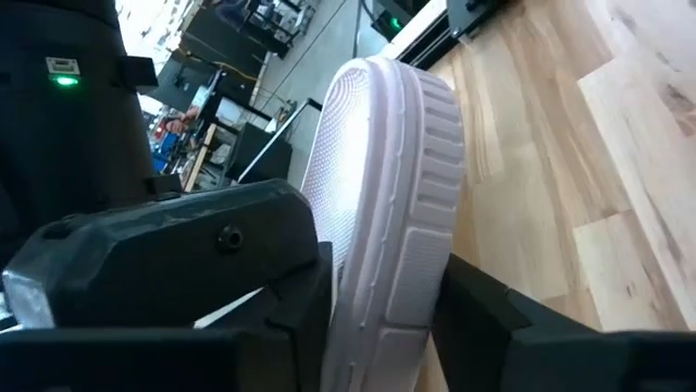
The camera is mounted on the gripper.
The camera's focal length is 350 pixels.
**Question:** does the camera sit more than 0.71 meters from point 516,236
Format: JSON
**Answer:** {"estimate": false}

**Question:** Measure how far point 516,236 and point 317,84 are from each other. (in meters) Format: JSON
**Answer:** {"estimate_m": 3.919}

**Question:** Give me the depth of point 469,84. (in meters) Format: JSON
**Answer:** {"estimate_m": 0.478}

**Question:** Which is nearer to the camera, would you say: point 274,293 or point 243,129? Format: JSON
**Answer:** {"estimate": "point 274,293"}

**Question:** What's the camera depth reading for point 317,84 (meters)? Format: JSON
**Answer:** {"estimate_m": 3.978}

